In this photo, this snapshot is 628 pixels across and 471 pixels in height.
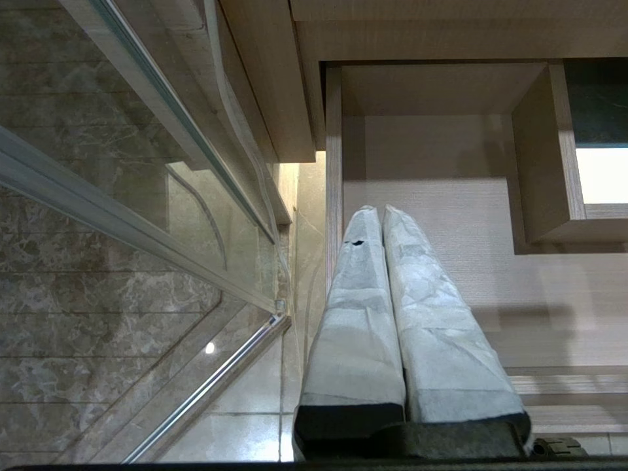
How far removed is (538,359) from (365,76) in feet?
1.09

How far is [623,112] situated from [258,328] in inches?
21.14

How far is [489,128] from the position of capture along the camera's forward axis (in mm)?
476

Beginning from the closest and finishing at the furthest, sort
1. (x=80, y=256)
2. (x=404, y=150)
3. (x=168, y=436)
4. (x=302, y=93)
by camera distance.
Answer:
(x=302, y=93) < (x=404, y=150) < (x=168, y=436) < (x=80, y=256)

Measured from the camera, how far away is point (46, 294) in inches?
25.70

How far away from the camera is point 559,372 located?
15.61 inches

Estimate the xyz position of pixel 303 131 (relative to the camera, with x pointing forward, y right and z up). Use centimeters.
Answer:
(45.8, -1.1, 11.3)

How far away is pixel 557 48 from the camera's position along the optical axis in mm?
346

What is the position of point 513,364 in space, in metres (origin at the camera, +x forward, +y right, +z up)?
(0.411, 0.201, -0.130)

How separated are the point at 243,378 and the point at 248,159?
33.4 centimetres

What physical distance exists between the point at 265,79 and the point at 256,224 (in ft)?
0.63

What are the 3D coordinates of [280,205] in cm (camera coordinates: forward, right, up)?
(55.1, -4.2, 4.0)

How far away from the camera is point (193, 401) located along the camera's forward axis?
582 mm

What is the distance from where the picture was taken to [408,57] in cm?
36.4

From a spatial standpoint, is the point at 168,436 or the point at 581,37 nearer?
the point at 581,37

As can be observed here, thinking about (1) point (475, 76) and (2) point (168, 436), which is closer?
(1) point (475, 76)

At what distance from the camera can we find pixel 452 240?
44.8cm

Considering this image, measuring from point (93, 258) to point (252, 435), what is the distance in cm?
35.6

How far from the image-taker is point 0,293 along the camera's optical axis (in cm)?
65.8

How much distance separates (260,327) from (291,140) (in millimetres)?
271

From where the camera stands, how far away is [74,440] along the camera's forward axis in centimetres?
59.5

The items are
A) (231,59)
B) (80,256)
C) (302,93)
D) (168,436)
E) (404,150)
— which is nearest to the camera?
(231,59)

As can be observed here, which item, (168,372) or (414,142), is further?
(168,372)
